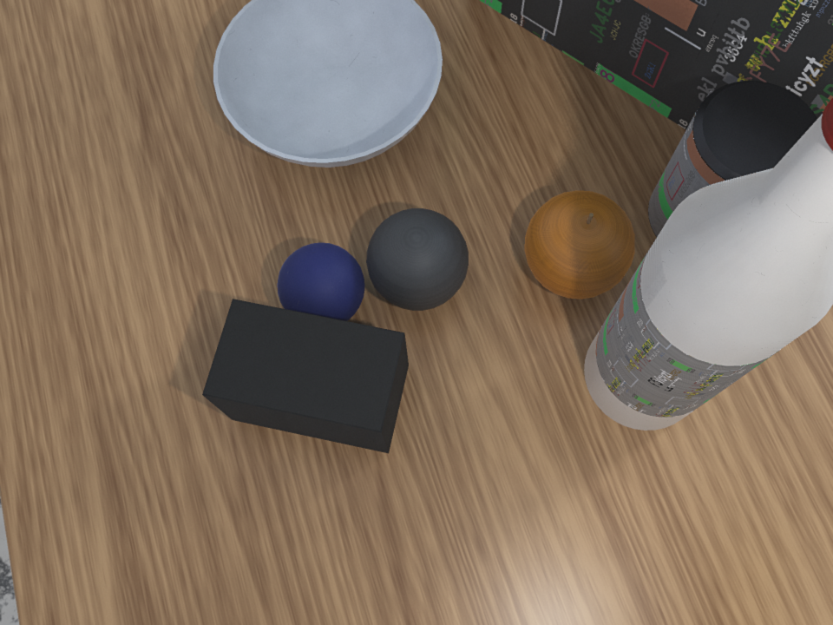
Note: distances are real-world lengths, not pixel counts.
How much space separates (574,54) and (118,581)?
0.485 m

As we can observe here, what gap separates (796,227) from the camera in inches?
10.75

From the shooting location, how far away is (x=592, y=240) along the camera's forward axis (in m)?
0.470

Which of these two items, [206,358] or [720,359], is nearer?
[720,359]

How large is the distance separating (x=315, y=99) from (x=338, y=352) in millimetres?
232

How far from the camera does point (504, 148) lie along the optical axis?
1.860 ft

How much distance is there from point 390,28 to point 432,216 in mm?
181

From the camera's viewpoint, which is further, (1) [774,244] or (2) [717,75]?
(2) [717,75]

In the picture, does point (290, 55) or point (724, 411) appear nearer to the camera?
point (724, 411)

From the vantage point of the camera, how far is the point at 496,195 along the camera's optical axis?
0.554 metres

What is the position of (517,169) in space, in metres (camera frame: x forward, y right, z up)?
(0.561, 0.074, 0.104)

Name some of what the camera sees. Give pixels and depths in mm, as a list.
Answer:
- bowl (327, 76): 588 mm

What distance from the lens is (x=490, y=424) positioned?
498 mm

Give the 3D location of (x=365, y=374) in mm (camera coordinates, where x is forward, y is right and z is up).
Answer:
(438, -29, -35)

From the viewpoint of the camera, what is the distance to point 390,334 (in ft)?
1.464

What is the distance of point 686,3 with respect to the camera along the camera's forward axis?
0.478m

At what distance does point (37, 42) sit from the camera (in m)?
0.611

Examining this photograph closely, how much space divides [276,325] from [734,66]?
1.089 feet
